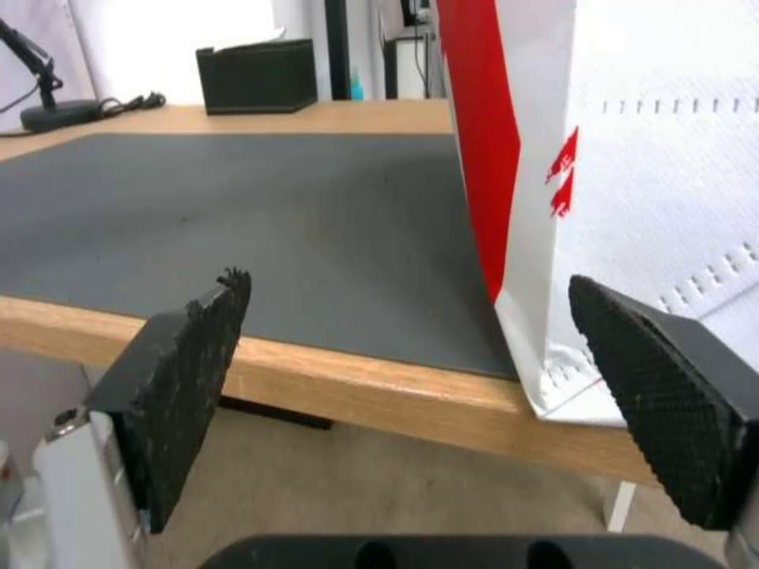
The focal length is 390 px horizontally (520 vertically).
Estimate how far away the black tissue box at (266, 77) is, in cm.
79.0
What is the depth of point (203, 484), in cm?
114.6
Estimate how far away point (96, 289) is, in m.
0.305
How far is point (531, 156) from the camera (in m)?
0.187
